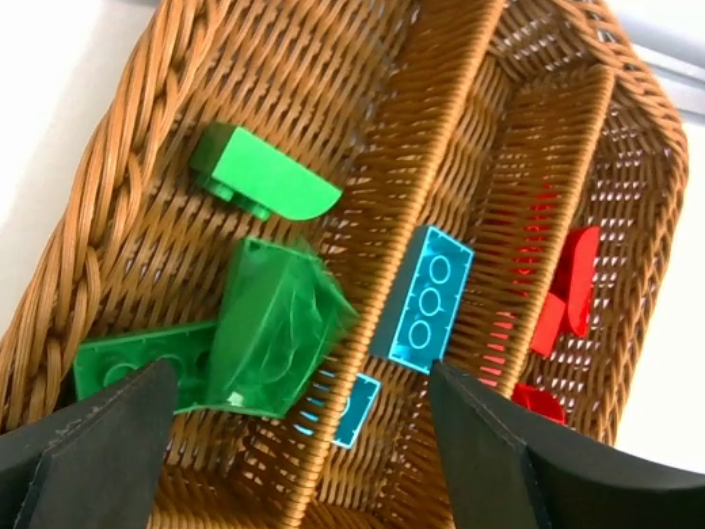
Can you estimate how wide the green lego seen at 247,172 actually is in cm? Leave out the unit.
2.4

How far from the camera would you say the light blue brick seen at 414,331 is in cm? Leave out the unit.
24.1

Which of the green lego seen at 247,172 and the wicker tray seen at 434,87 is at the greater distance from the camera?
wicker tray

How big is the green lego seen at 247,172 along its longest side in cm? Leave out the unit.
4.9

